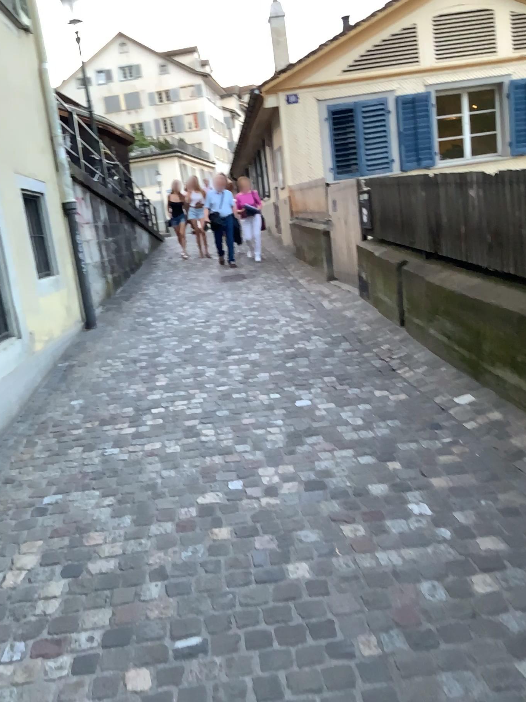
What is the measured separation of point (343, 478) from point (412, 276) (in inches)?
89.2

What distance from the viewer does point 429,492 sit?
106 inches

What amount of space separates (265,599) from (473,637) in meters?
0.66

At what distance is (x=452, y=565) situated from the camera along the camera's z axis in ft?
7.20

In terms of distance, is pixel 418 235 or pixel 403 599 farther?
pixel 418 235

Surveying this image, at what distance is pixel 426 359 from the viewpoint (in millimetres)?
4401

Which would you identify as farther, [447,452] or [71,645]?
[447,452]

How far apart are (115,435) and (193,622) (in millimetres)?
1849

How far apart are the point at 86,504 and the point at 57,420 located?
1.34m

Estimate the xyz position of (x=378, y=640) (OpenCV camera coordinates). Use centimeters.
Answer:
(35, 87, 187)

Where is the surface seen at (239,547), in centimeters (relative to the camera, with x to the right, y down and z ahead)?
(-9, 76, 240)

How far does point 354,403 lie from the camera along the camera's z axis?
384 cm

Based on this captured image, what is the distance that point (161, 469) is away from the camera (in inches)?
124

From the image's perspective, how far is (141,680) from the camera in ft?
5.86

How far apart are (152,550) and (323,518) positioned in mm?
700

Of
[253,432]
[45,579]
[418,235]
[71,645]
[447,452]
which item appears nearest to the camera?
[71,645]

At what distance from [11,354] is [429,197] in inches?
127

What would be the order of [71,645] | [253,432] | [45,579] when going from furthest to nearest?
[253,432] > [45,579] > [71,645]

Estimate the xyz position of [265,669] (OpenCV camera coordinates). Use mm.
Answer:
(7, 918, 1793)

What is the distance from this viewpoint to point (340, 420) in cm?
360

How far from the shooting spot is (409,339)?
493 cm

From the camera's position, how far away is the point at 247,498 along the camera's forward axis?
2.78 m
